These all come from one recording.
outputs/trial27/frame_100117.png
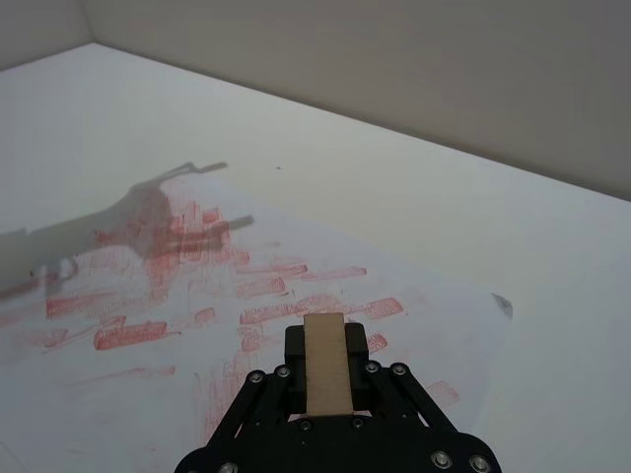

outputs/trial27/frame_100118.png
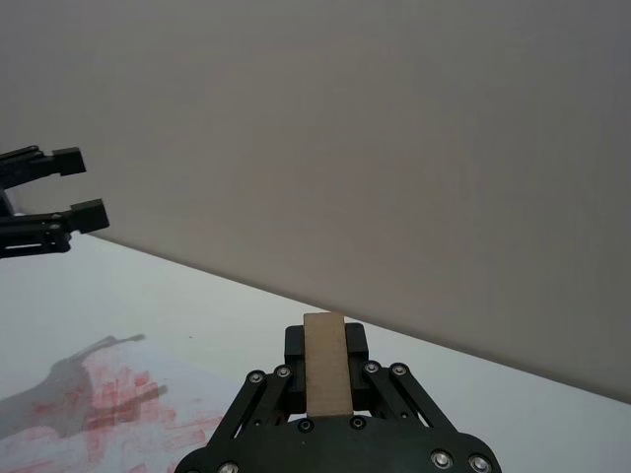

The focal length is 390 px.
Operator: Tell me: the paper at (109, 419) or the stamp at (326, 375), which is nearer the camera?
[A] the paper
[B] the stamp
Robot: B
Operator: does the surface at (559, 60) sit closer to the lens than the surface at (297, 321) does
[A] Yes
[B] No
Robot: A
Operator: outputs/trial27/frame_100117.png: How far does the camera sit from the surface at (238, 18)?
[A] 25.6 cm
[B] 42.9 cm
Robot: B
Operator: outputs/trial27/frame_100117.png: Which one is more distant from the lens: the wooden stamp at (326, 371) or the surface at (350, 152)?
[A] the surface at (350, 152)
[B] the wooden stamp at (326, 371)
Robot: A
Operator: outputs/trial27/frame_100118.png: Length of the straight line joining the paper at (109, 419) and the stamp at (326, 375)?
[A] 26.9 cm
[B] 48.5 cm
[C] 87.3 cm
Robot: A
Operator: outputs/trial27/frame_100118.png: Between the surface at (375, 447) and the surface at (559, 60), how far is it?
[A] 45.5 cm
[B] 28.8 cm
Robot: B
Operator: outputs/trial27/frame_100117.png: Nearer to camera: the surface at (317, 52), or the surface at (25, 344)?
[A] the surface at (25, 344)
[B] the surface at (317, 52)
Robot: A
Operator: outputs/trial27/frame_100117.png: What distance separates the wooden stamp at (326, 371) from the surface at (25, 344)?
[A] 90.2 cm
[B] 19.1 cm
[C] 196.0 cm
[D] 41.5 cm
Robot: B
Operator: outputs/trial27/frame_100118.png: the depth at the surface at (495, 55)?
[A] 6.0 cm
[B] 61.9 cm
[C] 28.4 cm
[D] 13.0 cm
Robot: C
